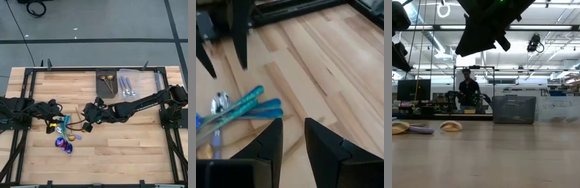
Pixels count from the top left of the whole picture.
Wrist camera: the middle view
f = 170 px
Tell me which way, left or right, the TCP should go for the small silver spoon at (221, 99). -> It's left for the small silver spoon at (221, 99).
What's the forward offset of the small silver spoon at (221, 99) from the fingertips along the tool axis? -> Close to 18.6 cm.
